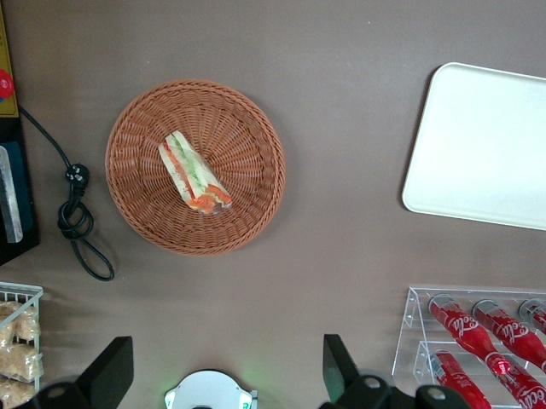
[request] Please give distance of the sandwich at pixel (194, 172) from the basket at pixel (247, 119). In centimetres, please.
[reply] about 13.2 cm
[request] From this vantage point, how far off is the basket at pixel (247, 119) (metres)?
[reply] about 0.553 m
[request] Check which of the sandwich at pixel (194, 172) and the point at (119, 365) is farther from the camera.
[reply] the sandwich at pixel (194, 172)
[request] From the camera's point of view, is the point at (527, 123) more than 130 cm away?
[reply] no
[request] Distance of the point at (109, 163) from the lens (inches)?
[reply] about 21.4 in
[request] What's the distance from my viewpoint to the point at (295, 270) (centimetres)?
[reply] about 65.5 cm
